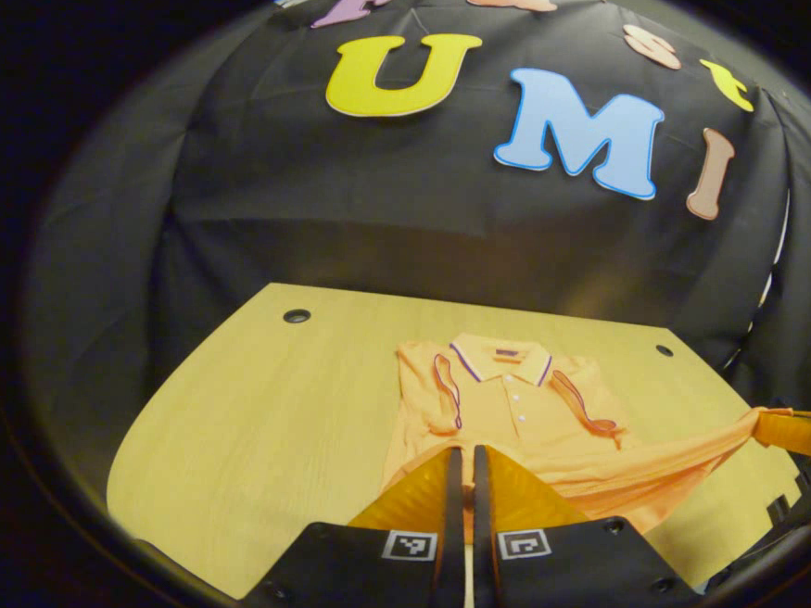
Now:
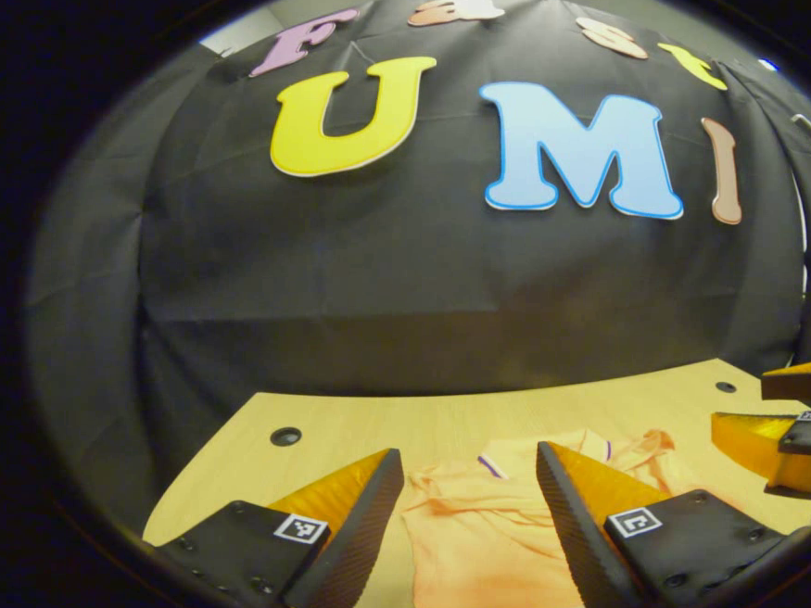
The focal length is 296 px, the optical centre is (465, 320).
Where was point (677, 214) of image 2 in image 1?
[649, 197]
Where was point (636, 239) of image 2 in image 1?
[609, 209]
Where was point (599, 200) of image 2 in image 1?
[583, 172]
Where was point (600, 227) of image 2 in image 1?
[580, 193]
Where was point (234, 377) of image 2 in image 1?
[247, 273]
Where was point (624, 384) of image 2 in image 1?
[575, 321]
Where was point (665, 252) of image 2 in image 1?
[633, 225]
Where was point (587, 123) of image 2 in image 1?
[592, 113]
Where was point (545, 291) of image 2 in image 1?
[524, 231]
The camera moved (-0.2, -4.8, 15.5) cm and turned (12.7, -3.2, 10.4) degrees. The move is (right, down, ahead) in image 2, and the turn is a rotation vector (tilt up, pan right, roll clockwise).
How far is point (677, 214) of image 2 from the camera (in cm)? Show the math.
Same point in image 1: (649, 197)
Lens distortion: too large to triangulate
Estimated depth ~ 45.0 cm
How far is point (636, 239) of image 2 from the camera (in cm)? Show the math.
Same point in image 1: (609, 209)
Lens distortion: too large to triangulate
Estimated depth ~ 47.0 cm
